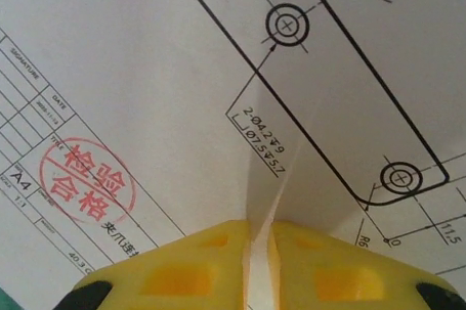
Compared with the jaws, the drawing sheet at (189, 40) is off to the left.
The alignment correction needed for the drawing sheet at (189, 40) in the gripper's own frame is 14 millimeters left and 47 millimeters up.
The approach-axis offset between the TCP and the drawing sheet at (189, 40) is 5 millimeters.
